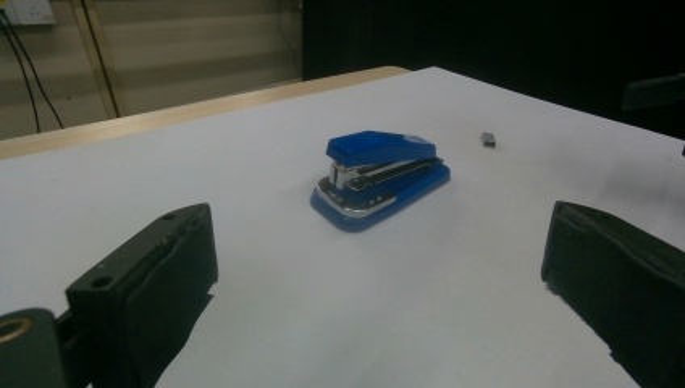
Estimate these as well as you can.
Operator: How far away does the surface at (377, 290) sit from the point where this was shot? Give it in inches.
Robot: 9
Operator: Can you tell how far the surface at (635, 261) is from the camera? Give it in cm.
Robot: 6
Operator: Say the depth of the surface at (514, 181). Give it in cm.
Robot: 34
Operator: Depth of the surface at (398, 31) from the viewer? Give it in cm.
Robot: 111
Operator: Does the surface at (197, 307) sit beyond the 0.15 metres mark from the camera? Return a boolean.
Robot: false
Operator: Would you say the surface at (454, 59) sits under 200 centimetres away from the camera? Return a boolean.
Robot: true
